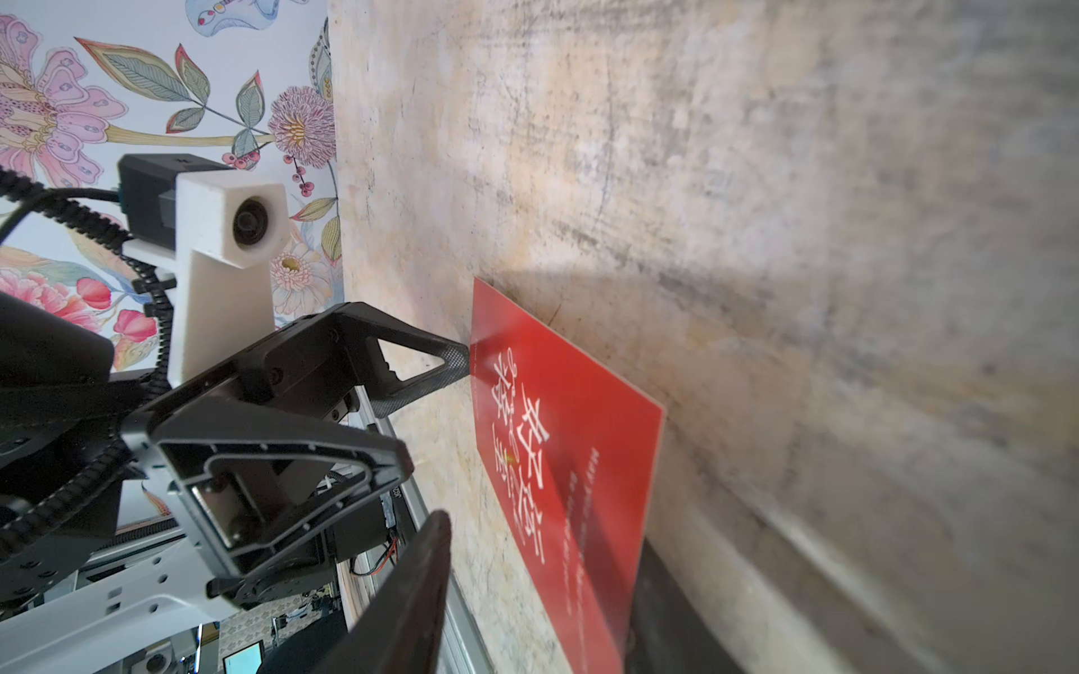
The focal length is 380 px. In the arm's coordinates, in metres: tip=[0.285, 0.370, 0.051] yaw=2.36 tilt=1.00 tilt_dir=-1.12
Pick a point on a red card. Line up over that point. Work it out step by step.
Red card: pixel (563, 481)
Going straight down, the gripper lands at: (559, 523)
Gap right in the picture: about 0.003 m
Gap up in the picture: about 0.013 m
Picture right, in the arm's axes = (cos(yaw), sin(yaw)) = (cos(2.36), sin(2.36)) = (-0.710, 0.704)
Picture up, in the arm's axes = (-sin(yaw), cos(yaw)) = (-0.704, -0.710)
Move = gap right * picture right + gap up * picture up = 0.003 * (-0.710, 0.704) + 0.013 * (-0.704, -0.710) = (-0.011, -0.007) m
Goal = tip + move = (0.285, 0.370) + (-0.011, -0.007) = (0.274, 0.363) m
Length of the move = sqrt((-0.011)^2 + (-0.007)^2) = 0.013 m
Lined up to begin with (within 0.02 m)? 0.013 < 0.02, so yes
